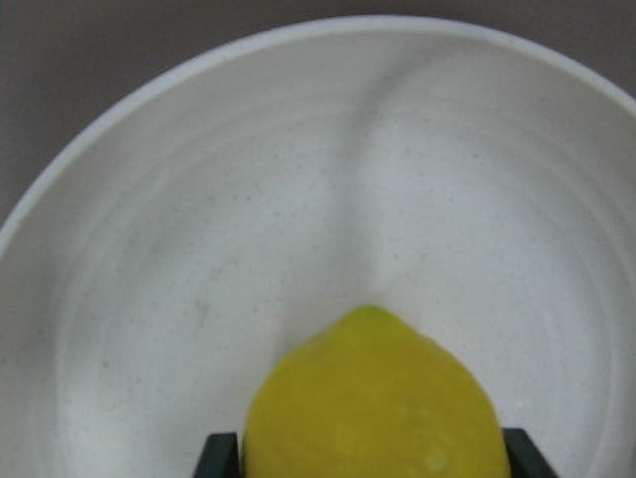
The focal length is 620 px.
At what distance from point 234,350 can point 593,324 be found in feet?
0.323

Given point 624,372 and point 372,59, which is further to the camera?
point 624,372

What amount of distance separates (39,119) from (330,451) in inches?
4.09

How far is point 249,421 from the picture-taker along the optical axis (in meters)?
0.146

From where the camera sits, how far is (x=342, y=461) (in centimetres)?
12.7

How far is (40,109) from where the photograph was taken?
150mm

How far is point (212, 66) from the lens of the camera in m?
0.128

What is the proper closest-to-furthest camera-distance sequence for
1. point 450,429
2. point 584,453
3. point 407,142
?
point 450,429, point 407,142, point 584,453

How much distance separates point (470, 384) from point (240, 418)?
0.063 meters

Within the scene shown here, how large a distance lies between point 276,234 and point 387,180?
0.104 ft

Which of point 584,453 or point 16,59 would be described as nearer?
point 16,59

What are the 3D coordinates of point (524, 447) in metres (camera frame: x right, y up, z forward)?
(0.047, -0.048, 0.141)

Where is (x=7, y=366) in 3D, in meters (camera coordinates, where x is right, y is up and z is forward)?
(-0.072, -0.030, 0.145)

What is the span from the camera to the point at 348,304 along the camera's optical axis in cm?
16.4

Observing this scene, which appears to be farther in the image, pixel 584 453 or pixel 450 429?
pixel 584 453

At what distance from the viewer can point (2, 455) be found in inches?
5.82

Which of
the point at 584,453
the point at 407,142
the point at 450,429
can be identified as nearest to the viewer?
the point at 450,429

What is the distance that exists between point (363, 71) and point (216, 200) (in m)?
0.047

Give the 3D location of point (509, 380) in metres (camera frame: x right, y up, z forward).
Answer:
(0.054, -0.040, 0.173)

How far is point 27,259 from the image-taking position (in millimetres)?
136

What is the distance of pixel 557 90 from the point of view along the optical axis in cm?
13.9

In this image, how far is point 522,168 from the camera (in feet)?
0.512

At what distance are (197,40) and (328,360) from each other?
0.083m
